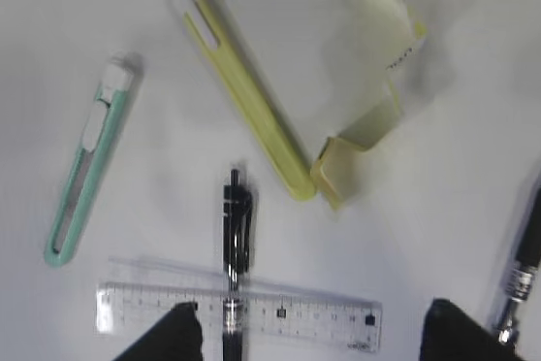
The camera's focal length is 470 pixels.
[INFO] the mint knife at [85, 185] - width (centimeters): 2
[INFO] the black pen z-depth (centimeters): 27
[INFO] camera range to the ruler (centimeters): 27
